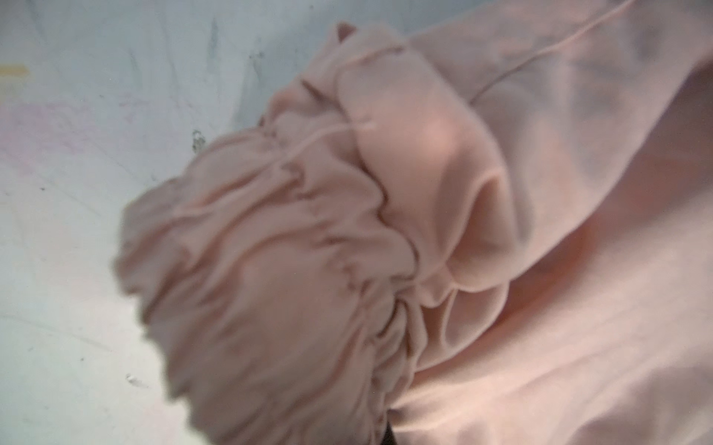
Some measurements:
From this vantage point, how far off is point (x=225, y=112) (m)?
around 0.085 m
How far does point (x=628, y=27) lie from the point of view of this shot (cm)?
around 7.3 cm
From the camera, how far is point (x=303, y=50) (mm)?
around 81 mm
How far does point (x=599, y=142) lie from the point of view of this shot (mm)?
around 75 mm
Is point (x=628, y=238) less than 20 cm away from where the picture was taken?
yes
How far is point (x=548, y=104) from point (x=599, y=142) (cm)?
around 2.0 cm
